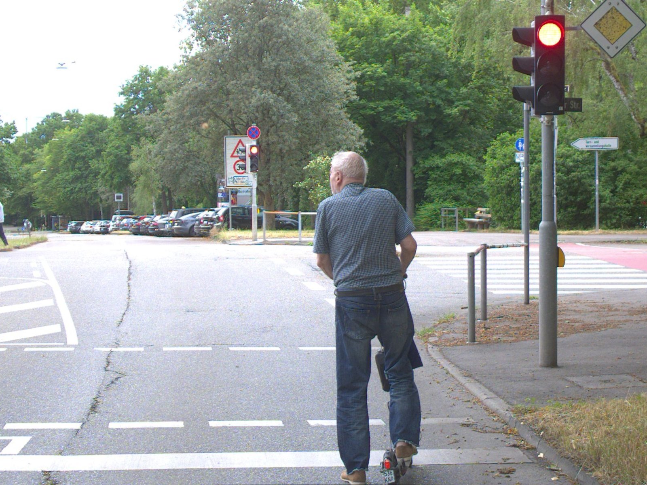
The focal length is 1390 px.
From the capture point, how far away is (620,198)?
43351mm

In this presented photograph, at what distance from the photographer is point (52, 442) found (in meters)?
8.98

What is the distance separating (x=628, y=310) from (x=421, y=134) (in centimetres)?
4418

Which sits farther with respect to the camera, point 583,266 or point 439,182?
point 439,182

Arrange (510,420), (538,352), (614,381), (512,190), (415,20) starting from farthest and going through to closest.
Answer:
(415,20)
(512,190)
(538,352)
(614,381)
(510,420)

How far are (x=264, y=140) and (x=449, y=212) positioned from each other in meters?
9.96

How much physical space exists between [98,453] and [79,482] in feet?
2.92

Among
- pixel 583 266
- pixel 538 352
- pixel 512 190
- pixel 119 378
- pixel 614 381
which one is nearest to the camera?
pixel 614 381

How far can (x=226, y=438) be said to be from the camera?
30.2 ft

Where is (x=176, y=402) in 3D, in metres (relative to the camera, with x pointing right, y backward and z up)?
(-1.15, -10.79, -1.24)

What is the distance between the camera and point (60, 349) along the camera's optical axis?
14308mm

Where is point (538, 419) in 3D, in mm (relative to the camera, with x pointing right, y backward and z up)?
(1477, -9526, -1210)

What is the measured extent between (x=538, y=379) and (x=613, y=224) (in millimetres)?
32903

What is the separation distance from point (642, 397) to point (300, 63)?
136ft

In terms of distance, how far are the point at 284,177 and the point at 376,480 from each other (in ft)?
147

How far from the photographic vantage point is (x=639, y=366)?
12.4 metres

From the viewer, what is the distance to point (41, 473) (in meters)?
7.95

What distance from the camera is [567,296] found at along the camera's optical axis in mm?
22144

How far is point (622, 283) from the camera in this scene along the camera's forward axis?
24.3m

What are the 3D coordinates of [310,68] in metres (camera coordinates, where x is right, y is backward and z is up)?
(-0.49, -51.73, 6.45)

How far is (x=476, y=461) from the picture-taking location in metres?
8.46

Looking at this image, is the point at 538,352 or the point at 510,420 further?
the point at 538,352

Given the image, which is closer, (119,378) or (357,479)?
(357,479)
